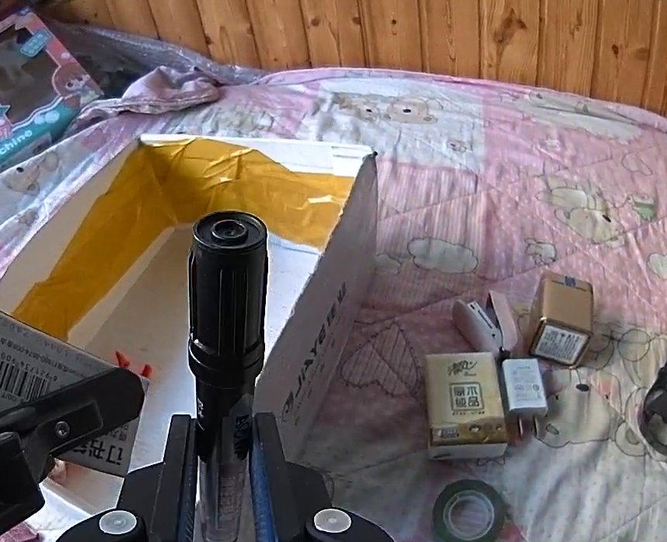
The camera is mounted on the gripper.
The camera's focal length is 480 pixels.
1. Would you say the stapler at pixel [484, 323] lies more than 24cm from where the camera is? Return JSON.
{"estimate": true}
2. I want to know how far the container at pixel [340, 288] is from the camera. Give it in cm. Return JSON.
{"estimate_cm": 31.5}
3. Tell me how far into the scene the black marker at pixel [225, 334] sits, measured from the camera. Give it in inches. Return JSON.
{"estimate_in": 3.5}
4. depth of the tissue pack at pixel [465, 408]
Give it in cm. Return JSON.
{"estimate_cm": 30.6}
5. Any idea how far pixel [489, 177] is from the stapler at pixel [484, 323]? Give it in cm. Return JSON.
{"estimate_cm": 23.3}
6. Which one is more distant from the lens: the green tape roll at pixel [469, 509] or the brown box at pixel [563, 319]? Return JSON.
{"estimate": "brown box"}
